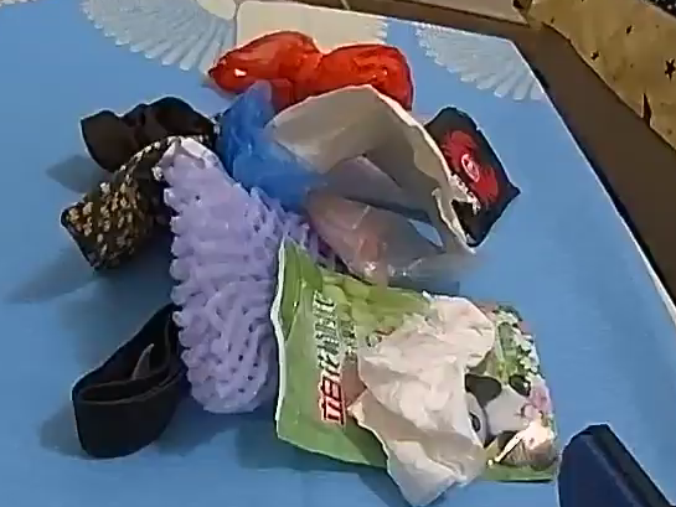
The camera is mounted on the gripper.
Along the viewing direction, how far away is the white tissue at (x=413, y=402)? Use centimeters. Roughly 26.3 centimeters from the viewpoint.
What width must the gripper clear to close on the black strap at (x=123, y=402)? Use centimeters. It measures about 3.2 centimeters.
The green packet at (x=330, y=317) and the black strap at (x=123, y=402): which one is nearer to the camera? The black strap, it seems.
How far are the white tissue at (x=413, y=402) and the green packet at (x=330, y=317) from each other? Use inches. They're about 2.5 inches apart.
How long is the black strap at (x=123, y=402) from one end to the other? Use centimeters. around 4.8 centimeters
